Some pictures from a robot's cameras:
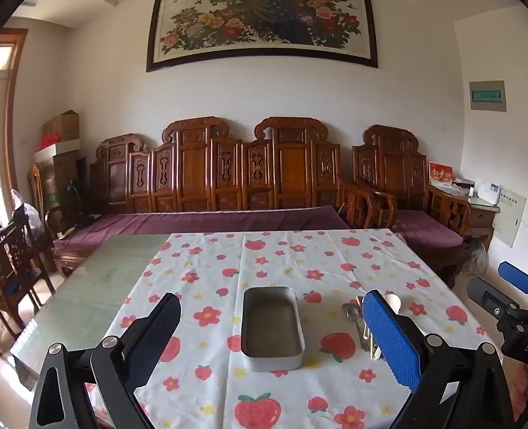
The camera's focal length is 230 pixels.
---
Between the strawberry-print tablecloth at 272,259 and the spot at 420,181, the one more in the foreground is the strawberry-print tablecloth at 272,259.
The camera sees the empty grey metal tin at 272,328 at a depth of 1.5 ft.
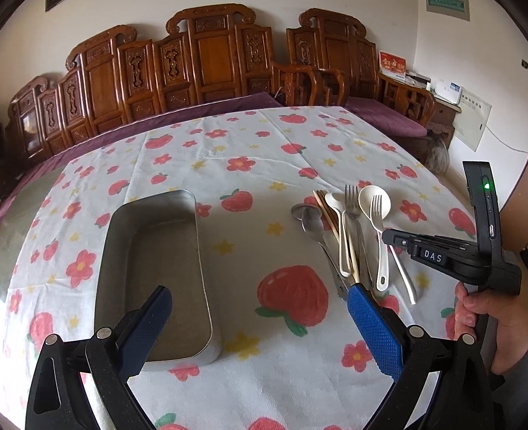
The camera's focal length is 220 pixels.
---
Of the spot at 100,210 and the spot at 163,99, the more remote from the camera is the spot at 163,99.
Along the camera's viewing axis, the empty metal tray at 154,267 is 0.8 ft out.
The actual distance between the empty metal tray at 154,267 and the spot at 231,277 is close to 0.3 ft.
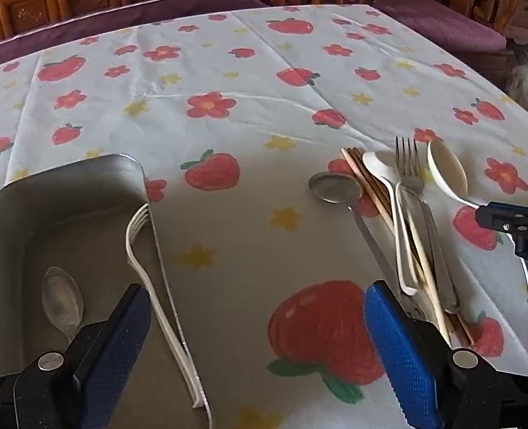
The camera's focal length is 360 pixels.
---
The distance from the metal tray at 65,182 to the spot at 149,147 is 0.4 ft.
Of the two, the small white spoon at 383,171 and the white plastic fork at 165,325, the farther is the small white spoon.
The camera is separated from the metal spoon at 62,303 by 0.7 ft.
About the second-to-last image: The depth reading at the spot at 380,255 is 0.8 ft.
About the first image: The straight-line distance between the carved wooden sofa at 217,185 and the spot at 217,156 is 0.7 ft.
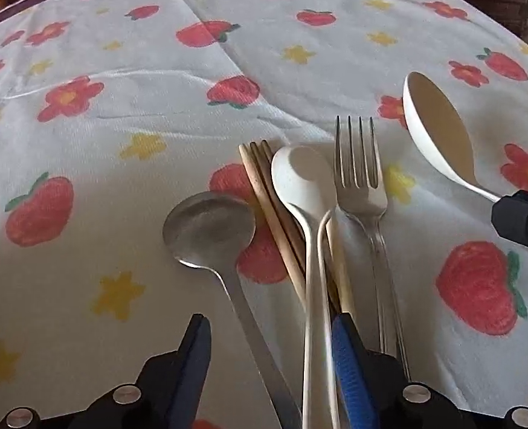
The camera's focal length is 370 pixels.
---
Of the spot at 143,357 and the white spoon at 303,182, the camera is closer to the spot at 143,357.
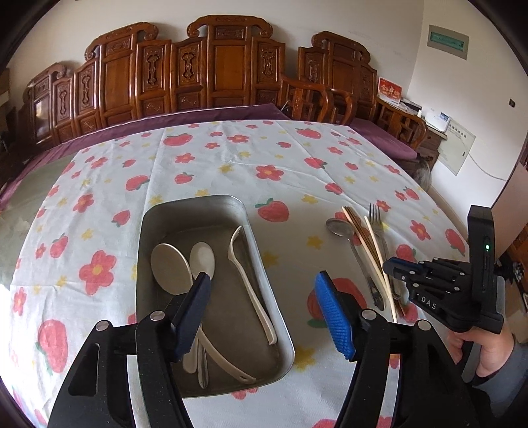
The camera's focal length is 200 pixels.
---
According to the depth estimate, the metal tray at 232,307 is 0.7 ft from the camera.
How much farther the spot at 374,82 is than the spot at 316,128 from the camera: 1.8 ft.
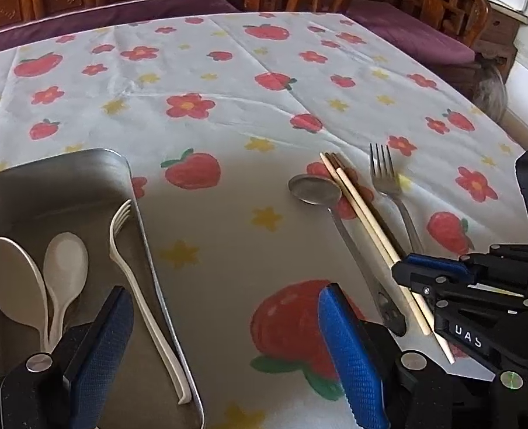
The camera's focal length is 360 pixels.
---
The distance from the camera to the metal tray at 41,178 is 0.7 ft.
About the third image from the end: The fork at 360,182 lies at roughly 0.6 ft from the camera.
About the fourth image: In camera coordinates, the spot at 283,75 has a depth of 0.8 ft.
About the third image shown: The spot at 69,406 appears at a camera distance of 0.2 ft.
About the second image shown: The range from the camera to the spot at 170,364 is 0.5 ft.
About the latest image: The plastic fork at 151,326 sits 0.6 ft from the camera.
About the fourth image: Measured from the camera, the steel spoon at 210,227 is 0.6 ft away.
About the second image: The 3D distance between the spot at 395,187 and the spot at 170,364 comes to 1.4 ft.
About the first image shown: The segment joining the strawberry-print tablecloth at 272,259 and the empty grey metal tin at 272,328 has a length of 1.0 ft.
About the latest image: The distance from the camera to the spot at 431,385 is 0.2 ft.
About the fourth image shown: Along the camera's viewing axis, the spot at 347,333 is 0.3 ft out.
